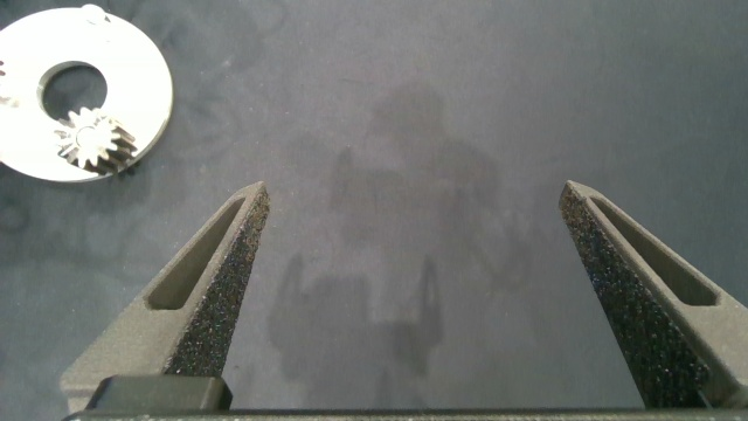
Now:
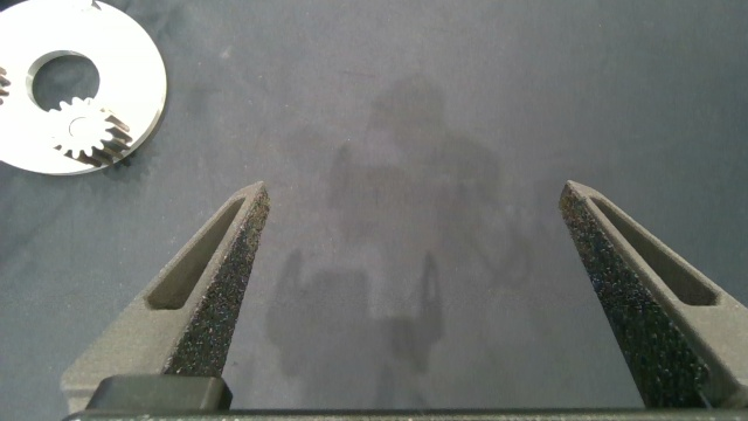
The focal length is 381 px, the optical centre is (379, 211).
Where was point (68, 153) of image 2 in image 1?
[74, 162]
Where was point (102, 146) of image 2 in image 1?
[107, 156]
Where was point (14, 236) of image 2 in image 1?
[21, 242]
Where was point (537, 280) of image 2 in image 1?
[535, 283]
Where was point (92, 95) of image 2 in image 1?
[99, 104]
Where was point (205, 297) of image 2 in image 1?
on the gripper
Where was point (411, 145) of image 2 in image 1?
[410, 151]
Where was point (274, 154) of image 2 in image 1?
[275, 161]
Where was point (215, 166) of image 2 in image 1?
[217, 172]
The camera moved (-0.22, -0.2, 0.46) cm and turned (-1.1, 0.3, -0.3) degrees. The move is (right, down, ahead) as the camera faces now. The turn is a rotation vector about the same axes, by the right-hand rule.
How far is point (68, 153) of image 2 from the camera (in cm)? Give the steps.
Same point in image 1: (74, 162)
Lens distortion: small
Corrected for the turn = (74, 162) rotated by (1.1, -0.3, 0.3) degrees = (70, 153)
Shift in x = 70 − 68 = 2 px, too small to triangulate
Depth by eye ≈ 24.4 cm
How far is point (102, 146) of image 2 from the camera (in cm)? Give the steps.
Same point in image 1: (107, 156)
Lens distortion: small
Corrected for the turn = (107, 156) rotated by (1.1, -0.3, 0.3) degrees = (103, 147)
Shift in x = 103 − 102 = 1 px, too small to triangulate
Depth by eye ≈ 24.3 cm
